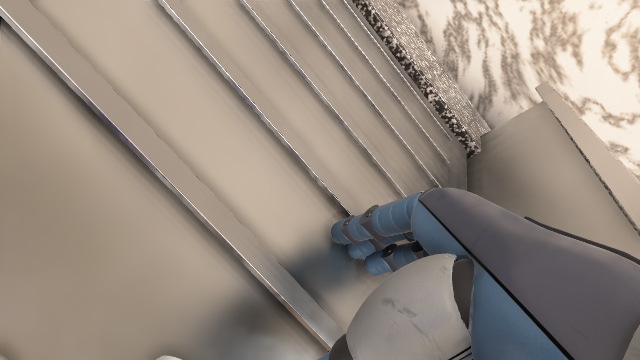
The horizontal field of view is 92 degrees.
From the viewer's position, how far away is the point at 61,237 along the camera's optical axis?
0.324 ft

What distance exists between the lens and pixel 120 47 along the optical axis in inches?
5.82

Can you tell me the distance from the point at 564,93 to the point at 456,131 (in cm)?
29.1

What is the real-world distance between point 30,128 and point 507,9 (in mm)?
718

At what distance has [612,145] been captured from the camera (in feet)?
2.039

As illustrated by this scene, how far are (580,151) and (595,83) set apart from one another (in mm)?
406

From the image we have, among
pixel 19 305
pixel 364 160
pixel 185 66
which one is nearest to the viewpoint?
pixel 19 305

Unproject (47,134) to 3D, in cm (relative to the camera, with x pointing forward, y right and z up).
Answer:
(11.0, -9.6, 1.6)

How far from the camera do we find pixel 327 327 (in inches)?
5.72

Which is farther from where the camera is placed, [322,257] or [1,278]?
[322,257]

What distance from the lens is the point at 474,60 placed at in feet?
2.095

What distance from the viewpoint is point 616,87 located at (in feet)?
1.888

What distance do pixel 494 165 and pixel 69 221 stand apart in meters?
0.478

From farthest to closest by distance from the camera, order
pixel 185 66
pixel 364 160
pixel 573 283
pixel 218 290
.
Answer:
1. pixel 364 160
2. pixel 185 66
3. pixel 218 290
4. pixel 573 283

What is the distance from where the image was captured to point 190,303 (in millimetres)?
115

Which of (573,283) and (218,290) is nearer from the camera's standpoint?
(573,283)

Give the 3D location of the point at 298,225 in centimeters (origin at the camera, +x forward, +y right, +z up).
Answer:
(17.2, -1.2, -2.5)

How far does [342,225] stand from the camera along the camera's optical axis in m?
0.172

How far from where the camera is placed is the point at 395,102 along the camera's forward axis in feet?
1.265

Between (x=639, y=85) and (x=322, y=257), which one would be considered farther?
(x=639, y=85)

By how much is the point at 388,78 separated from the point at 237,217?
1.092 feet

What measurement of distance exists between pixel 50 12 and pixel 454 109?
51.8cm

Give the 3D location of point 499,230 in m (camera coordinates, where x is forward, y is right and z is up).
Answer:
(0.075, 0.043, -0.012)
